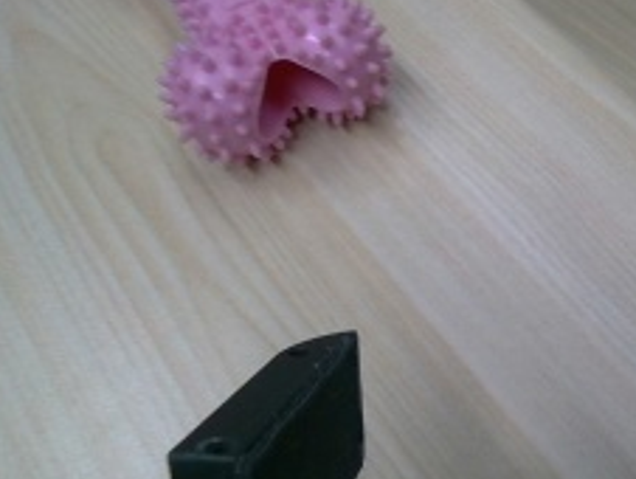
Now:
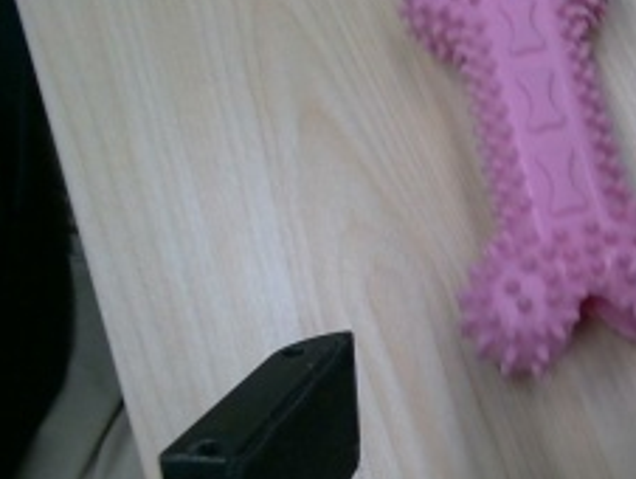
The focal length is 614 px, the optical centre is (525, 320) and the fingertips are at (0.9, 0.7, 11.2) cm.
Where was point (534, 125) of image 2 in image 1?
out of view
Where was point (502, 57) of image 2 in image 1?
out of view
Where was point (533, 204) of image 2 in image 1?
[209, 6]
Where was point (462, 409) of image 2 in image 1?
[204, 217]
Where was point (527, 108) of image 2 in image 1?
out of view
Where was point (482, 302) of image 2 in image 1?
[177, 83]
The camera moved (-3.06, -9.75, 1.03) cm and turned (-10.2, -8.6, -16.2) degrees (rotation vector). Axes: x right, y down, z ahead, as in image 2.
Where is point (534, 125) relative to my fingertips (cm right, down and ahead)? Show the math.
Match in image 1: out of view, so can't triangulate
Estimated depth ≈ 13.8 cm
Right of the camera = (x − centre x) × depth ÷ focal length = (534 − 525) × 13.8 ÷ 614 = 0.2 cm
Down from the camera = (y − centre y) × depth ÷ focal length = (125 − 320) × 13.8 ÷ 614 = -4.4 cm
From the fingertips = (right, down, depth) − fingertips = (0.2, -4.4, 13.8) − (0.9, 0.7, 11.2) = (-0.7, -5.1, 2.6) cm
Between the fingers? no
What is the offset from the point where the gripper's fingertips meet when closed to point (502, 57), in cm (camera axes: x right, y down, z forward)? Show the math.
Match in image 1: out of view, so can't triangulate
Estimated depth ≈ 14.3 cm
Right of the camera = (x − centre x) × depth ÷ focal length = (502 − 525) × 14.3 ÷ 614 = -0.5 cm
Down from the camera = (y − centre y) × depth ÷ focal length = (57 − 320) × 14.3 ÷ 614 = -6.1 cm
From the fingertips = (right, down, depth) − fingertips = (-0.5, -6.1, 14.3) − (0.9, 0.7, 11.2) = (-1.4, -6.8, 3.1) cm
Between the fingers? no
